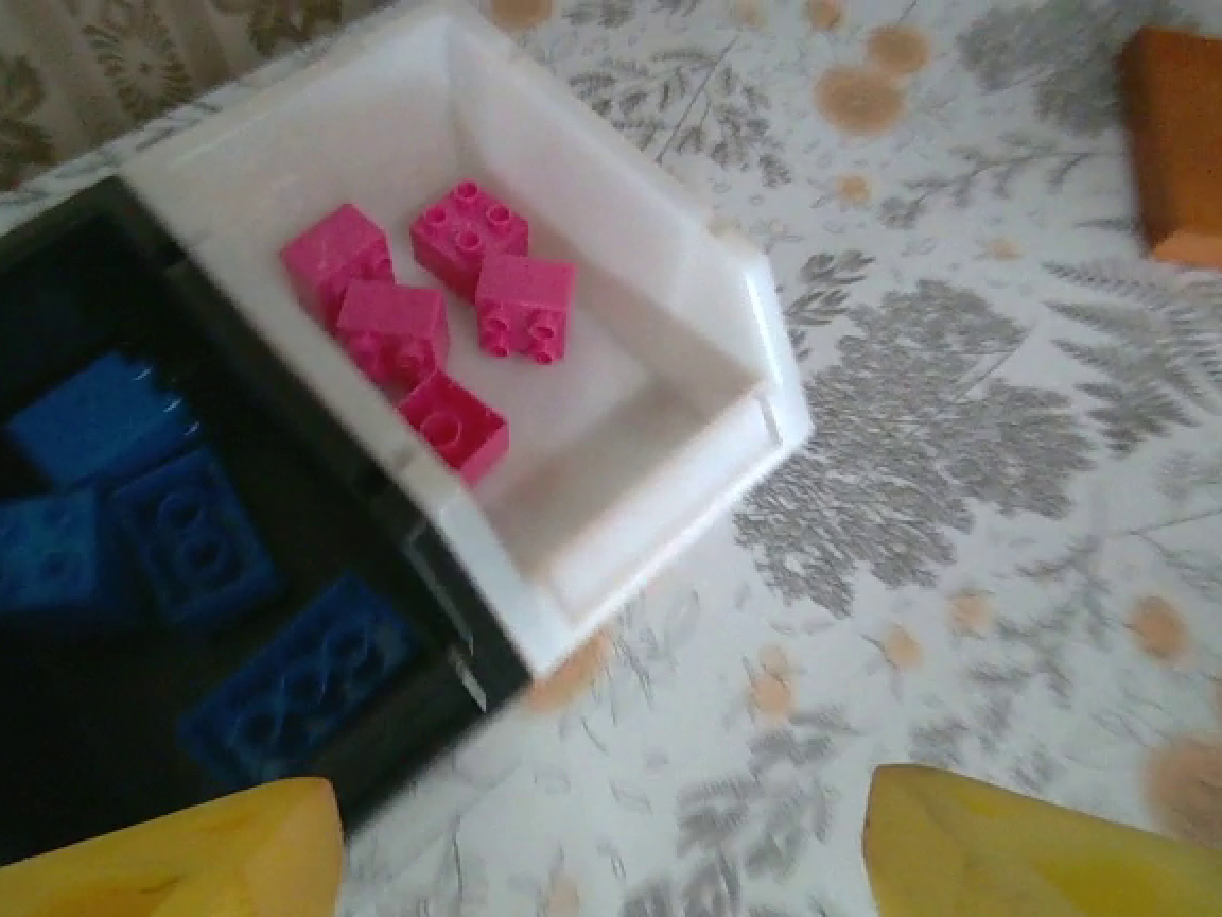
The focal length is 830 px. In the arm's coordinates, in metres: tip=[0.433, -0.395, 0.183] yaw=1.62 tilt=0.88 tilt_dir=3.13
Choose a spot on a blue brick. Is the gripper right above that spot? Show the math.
Blue brick: at (204, 561)
Spot straight below the gripper: (563, 856)
Offset right in the image ≈ -0.109 m
Offset up in the image ≈ 0.082 m
Image right, in the arm's axes = (cos(yaw), sin(yaw)) = (cos(1.62), sin(1.62)) = (-0.049, 0.999)
Image up, in the arm's axes = (-sin(yaw), cos(yaw)) = (-0.999, -0.049)
Move = offset right * image right + offset up * image up = -0.109 * (-0.049, 0.999) + 0.082 * (-0.999, -0.049) = (-0.077, -0.113) m
Goal = tip + move = (0.433, -0.395) + (-0.077, -0.113) = (0.356, -0.508) m
Length of the move = sqrt((-0.077)^2 + (-0.113)^2) = 0.137 m
Lined up (within 0.02 m)? 0.137 >= 0.02, so no
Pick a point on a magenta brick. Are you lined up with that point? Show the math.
Magenta brick: at (463, 228)
Spot straight below the gripper: (563, 856)
Offset right in the image ≈ -0.037 m
Offset up in the image ≈ 0.210 m
Image right, in the arm's axes = (cos(yaw), sin(yaw)) = (cos(1.62), sin(1.62)) = (-0.049, 0.999)
Image up, in the arm's axes = (-sin(yaw), cos(yaw)) = (-0.999, -0.049)
Move = offset right * image right + offset up * image up = -0.037 * (-0.049, 0.999) + 0.210 * (-0.999, -0.049) = (-0.208, -0.047) m
Goal = tip + move = (0.433, -0.395) + (-0.208, -0.047) = (0.225, -0.442) m
Length of the move = sqrt((-0.208)^2 + (-0.047)^2) = 0.213 m
Lined up (within 0.02 m)? 0.213 >= 0.02, so no
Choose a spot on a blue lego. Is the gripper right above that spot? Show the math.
Blue lego: at (278, 710)
Spot straight below the gripper: (563, 856)
Offset right in the image ≈ -0.081 m
Offset up in the image ≈ 0.038 m
Image right, in the arm's axes = (cos(yaw), sin(yaw)) = (cos(1.62), sin(1.62)) = (-0.049, 0.999)
Image up, in the arm's axes = (-sin(yaw), cos(yaw)) = (-0.999, -0.049)
Move = offset right * image right + offset up * image up = -0.081 * (-0.049, 0.999) + 0.038 * (-0.999, -0.049) = (-0.034, -0.083) m
Goal = tip + move = (0.433, -0.395) + (-0.034, -0.083) = (0.399, -0.478) m
Length of the move = sqrt((-0.034)^2 + (-0.083)^2) = 0.090 m
Lined up (within 0.02 m)? 0.090 >= 0.02, so no
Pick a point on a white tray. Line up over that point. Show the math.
White tray: at (671, 404)
Spot straight below the gripper: (563, 856)
Offset right in the image ≈ 0.039 m
Offset up in the image ≈ 0.151 m
Image right, in the arm's axes = (cos(yaw), sin(yaw)) = (cos(1.62), sin(1.62)) = (-0.049, 0.999)
Image up, in the arm's axes = (-sin(yaw), cos(yaw)) = (-0.999, -0.049)
Move = offset right * image right + offset up * image up = 0.039 * (-0.049, 0.999) + 0.151 * (-0.999, -0.049) = (-0.153, 0.032) m
Goal = tip + move = (0.433, -0.395) + (-0.153, 0.032) = (0.280, -0.363) m
Length of the move = sqrt((-0.153)^2 + 0.032^2) = 0.156 m
Lined up before the move (within 0.02 m)? 0.156 >= 0.02, so no
